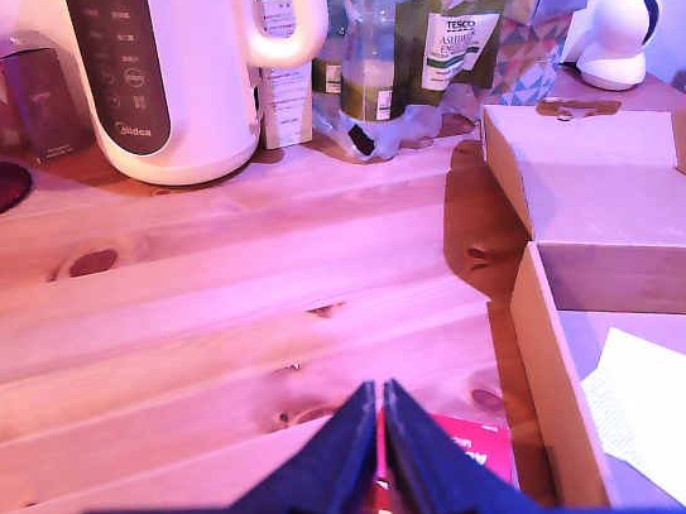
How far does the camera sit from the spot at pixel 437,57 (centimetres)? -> 49.9 cm
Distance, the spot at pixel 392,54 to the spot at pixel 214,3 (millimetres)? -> 155 mm
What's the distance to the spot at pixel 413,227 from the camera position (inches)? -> 19.4 in
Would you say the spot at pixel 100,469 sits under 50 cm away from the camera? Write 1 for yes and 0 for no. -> 1
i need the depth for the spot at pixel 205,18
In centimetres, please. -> 41.6 cm
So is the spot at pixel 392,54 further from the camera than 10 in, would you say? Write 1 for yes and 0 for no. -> 1
